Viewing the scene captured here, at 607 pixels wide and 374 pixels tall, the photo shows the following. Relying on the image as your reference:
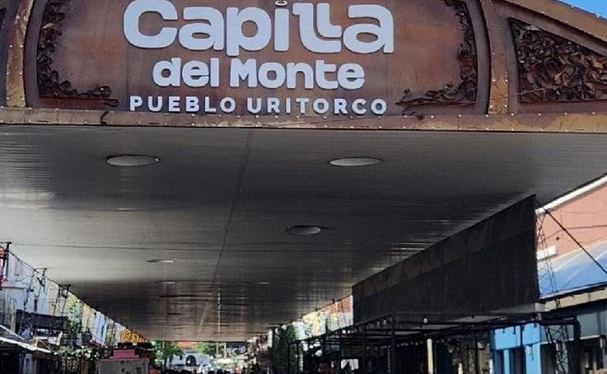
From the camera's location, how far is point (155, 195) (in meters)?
12.6

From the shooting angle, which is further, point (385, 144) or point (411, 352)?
point (411, 352)

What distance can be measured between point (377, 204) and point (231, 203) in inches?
79.1

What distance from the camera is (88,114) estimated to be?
880 cm

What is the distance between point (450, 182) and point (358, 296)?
12.1 meters

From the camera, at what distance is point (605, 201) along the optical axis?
855 inches

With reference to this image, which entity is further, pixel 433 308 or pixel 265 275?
pixel 265 275

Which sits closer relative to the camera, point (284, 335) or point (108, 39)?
point (108, 39)

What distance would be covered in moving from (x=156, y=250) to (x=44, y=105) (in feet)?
29.9

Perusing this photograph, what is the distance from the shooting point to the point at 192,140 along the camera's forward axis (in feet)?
31.3

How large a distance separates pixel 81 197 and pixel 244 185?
234 centimetres

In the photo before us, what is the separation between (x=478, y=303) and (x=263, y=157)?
5386 millimetres

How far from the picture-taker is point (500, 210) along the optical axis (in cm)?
1391

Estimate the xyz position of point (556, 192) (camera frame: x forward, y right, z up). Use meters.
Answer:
(12.57, 3.17, -0.07)

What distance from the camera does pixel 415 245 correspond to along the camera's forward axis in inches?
683

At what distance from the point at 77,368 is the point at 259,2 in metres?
27.4

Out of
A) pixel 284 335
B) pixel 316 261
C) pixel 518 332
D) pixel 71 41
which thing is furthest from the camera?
pixel 284 335

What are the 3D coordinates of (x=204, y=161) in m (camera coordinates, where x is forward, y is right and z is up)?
(10.51, -1.06, 0.28)

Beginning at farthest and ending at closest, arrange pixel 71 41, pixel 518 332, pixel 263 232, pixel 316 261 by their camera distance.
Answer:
pixel 518 332 → pixel 316 261 → pixel 263 232 → pixel 71 41

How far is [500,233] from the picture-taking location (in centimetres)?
1394

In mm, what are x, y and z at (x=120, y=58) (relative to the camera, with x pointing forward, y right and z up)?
(8933, -1665, 1167)

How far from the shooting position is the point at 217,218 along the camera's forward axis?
47.3 ft

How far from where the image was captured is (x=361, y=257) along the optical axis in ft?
62.7
